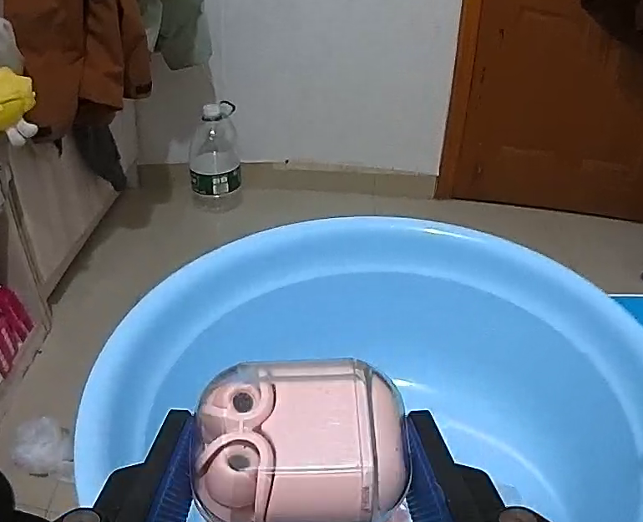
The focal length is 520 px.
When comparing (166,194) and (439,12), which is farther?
(166,194)

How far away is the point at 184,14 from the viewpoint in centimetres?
113.3

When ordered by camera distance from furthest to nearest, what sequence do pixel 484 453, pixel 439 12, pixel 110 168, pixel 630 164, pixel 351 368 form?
pixel 630 164 > pixel 439 12 > pixel 110 168 > pixel 484 453 > pixel 351 368

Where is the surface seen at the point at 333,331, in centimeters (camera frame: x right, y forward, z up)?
(0.7, 29.0, -4.0)

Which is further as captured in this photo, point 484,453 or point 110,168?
point 110,168

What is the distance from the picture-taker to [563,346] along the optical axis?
25.3 centimetres

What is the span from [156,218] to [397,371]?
1.35 m

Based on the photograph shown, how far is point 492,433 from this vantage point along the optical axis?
0.909 feet

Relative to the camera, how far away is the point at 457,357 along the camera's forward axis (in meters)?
0.29

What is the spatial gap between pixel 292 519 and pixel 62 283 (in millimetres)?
1350

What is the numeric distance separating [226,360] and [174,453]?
0.522ft

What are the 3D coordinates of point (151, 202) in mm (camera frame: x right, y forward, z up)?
(-548, 1596, 194)

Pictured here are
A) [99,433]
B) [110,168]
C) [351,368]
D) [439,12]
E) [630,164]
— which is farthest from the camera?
[630,164]

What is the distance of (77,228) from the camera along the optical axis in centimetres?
121.8

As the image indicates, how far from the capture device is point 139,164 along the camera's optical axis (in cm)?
166.4

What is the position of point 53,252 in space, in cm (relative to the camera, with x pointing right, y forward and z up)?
(-64.0, 111.5, 2.7)

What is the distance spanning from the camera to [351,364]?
4.39 inches

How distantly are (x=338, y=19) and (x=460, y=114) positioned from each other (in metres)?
0.47

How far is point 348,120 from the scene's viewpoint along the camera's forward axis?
1576 mm

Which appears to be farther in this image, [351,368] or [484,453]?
[484,453]

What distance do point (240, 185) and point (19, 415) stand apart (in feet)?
3.17

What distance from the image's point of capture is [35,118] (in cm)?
81.5

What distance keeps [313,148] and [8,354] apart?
1103 millimetres
